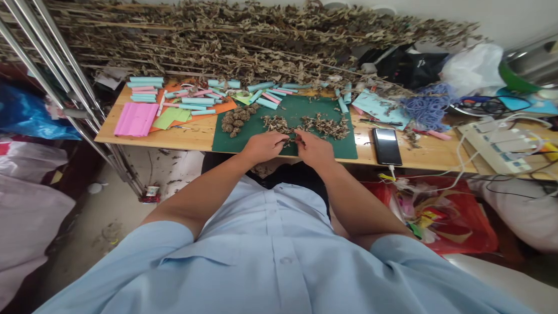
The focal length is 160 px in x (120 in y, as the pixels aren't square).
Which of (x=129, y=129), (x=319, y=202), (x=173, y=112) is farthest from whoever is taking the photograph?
(x=319, y=202)

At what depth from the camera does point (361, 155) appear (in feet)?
1.843

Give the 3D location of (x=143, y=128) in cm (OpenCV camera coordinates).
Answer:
(-38.2, -10.6, 38.6)

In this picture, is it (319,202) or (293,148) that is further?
(319,202)

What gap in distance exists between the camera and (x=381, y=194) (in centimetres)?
84.7

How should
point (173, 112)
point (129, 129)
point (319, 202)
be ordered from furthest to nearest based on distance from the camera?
point (319, 202), point (173, 112), point (129, 129)

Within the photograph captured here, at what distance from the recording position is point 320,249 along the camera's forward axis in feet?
0.772

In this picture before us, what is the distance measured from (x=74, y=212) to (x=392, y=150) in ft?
5.756

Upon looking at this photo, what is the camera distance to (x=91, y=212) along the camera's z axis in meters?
0.851

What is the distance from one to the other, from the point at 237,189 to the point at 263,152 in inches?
7.74

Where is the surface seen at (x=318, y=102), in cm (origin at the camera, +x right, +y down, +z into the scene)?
(13.3, -25.0, 57.4)

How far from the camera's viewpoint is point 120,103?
15.96 inches

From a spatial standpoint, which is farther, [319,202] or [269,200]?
[319,202]

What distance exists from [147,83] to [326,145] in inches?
23.94

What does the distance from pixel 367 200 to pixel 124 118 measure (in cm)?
68.8

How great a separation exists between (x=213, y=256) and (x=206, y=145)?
1.132 feet

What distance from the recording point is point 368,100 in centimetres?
59.0

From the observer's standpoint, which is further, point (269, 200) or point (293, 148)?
point (293, 148)

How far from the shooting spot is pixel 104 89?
0.454 metres

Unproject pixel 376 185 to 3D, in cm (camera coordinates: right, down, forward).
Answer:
(45.0, 17.5, 86.5)

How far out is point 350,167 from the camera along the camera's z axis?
1412 mm

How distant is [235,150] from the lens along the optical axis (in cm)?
45.9

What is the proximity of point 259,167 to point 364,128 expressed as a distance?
744 millimetres
